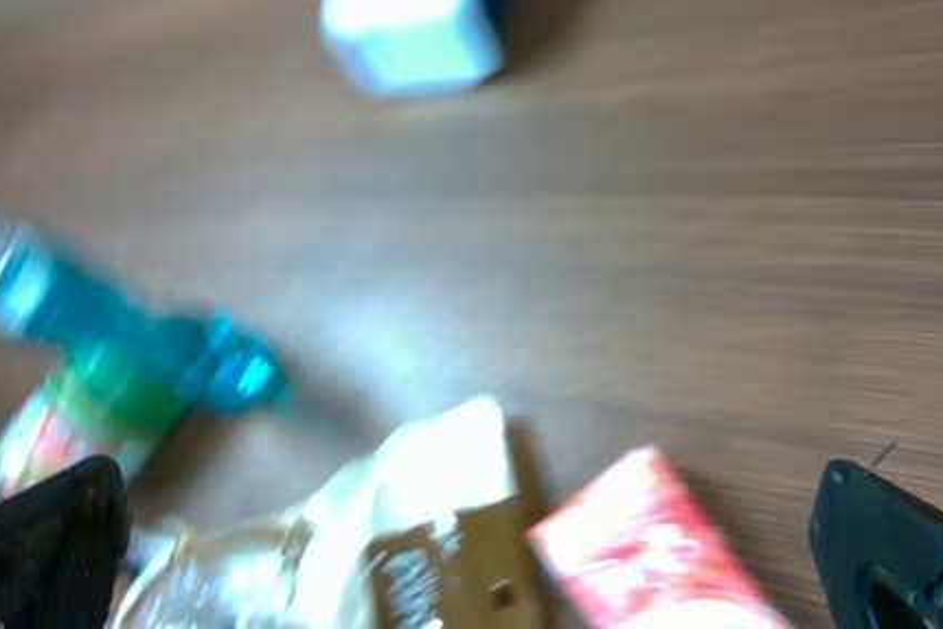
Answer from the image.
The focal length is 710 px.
You're trying to reach the green-lidded jar at (99, 410). Move left or right?
=> left
What distance separates the green-lidded jar at (99, 410) from the camera in inches? Just the number.
=> 13.6
